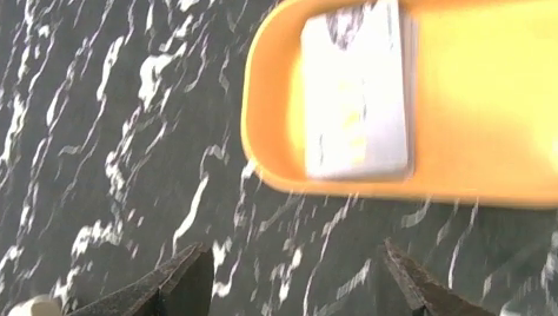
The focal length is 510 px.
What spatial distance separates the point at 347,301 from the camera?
0.925 ft

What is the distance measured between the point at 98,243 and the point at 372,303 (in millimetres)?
245

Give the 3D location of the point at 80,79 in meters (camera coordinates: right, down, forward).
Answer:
(-0.168, -0.066, 0.454)

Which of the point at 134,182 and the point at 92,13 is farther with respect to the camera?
the point at 92,13

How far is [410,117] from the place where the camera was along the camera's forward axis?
0.25 m

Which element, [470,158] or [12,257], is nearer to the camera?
[470,158]

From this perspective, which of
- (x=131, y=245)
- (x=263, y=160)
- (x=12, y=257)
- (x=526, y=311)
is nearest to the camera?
(x=526, y=311)

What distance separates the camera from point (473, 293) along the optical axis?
24.2cm

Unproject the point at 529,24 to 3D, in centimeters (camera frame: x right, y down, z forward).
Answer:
(11.8, -6.3, 23.7)

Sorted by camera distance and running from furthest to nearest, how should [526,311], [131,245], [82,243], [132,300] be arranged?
[82,243], [131,245], [526,311], [132,300]

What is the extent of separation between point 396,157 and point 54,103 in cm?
34.6

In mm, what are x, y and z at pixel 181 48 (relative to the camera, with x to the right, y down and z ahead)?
(-70, -78, 383)

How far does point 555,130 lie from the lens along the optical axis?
0.22m

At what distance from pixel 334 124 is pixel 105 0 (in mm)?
271

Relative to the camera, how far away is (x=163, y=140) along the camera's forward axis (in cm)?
38.5

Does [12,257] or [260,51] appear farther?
[12,257]

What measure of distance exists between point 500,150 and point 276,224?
14.1cm

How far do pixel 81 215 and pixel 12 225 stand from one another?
0.11 meters

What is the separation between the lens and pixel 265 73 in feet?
0.95

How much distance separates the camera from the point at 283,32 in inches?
11.28

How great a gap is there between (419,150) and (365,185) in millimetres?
36

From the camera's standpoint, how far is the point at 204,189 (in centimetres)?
35.5

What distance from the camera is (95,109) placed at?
43.7 centimetres
